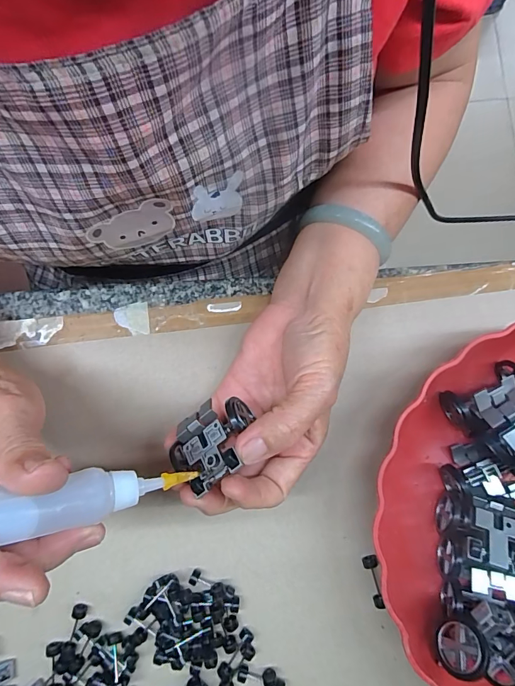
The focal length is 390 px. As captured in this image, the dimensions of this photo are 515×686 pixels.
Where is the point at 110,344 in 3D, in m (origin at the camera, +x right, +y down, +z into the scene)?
(-0.107, 0.001, 0.286)

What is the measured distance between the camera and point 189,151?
0.199 metres

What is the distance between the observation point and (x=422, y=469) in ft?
0.864

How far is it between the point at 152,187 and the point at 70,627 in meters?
0.275

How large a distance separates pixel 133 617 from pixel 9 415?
16.4 cm

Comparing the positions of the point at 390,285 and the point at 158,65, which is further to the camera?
the point at 390,285

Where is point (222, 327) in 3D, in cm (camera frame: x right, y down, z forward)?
(-2.6, -1.1, 28.7)

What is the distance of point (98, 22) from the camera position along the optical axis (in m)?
0.174

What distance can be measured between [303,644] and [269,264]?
28.0 centimetres

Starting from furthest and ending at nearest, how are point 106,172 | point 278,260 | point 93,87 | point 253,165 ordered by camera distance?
point 278,260 → point 253,165 → point 106,172 → point 93,87

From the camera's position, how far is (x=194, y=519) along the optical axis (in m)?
0.262

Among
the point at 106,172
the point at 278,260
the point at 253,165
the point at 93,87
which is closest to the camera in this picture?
the point at 93,87

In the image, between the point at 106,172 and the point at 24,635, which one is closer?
the point at 106,172

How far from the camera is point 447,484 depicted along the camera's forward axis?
256mm

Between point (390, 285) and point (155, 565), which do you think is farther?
point (390, 285)

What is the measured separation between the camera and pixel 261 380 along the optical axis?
0.254 metres

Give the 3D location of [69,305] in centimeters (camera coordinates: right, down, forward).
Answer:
(-14.3, -2.8, 30.0)

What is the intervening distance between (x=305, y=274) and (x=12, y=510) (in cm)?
20.0

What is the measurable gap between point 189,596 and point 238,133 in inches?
10.91

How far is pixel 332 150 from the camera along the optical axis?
9.34 inches

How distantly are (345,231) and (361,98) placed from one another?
2.89 inches

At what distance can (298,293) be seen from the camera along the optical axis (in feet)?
0.834

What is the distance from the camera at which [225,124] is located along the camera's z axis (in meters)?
0.200
